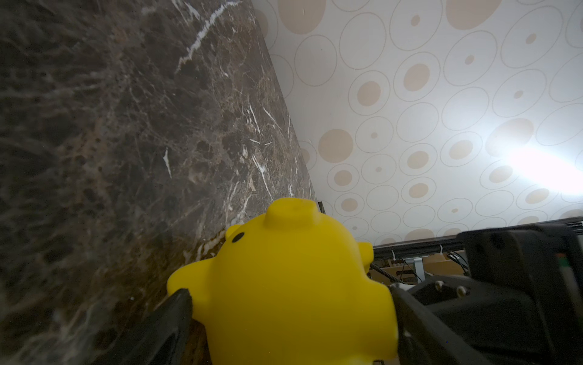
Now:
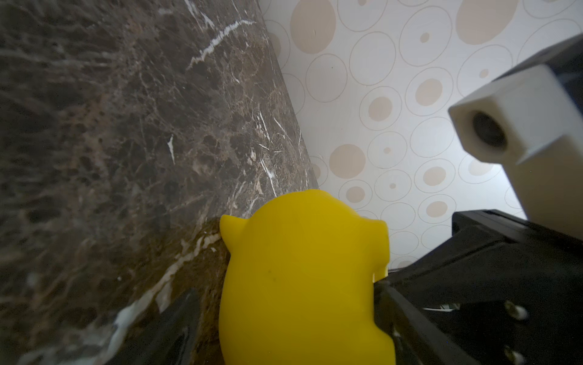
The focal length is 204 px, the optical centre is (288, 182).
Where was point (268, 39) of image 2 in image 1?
[255, 19]
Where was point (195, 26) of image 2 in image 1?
[180, 21]
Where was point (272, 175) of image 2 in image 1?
[264, 169]
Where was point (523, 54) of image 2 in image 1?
[507, 41]
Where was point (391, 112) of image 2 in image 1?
[379, 97]
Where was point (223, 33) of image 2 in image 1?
[209, 22]
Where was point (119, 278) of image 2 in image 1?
[132, 298]
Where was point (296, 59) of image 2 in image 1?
[284, 40]
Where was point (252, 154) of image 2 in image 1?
[244, 152]
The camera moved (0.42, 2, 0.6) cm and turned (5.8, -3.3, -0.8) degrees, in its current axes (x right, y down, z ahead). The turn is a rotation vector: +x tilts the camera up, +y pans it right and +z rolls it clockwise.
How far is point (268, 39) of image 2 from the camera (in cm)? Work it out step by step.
In image 1: (255, 19)
Lens distortion: small, but non-square pixels can throw off triangulation
Depth ≈ 41.5 cm
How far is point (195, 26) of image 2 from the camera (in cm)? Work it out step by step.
In image 1: (180, 21)
Lens distortion: small, but non-square pixels can throw off triangulation
Depth ≈ 18.1 cm
